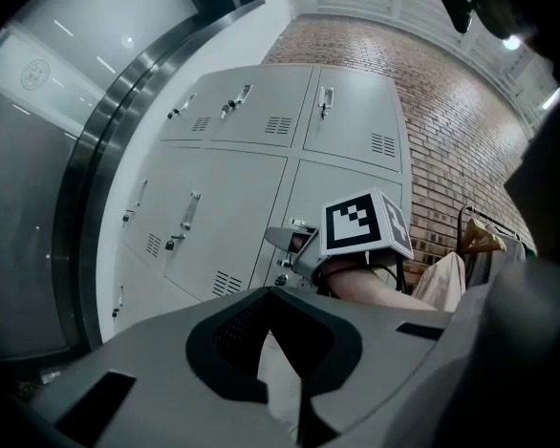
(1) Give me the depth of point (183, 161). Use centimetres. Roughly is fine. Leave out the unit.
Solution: 39
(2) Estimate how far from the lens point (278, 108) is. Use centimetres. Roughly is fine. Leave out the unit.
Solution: 36
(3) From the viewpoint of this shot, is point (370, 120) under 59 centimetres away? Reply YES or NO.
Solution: YES.
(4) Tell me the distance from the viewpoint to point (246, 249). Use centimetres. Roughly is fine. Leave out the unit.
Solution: 33
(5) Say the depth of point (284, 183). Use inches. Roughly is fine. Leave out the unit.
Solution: 13
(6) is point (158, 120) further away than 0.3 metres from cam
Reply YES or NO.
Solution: YES.
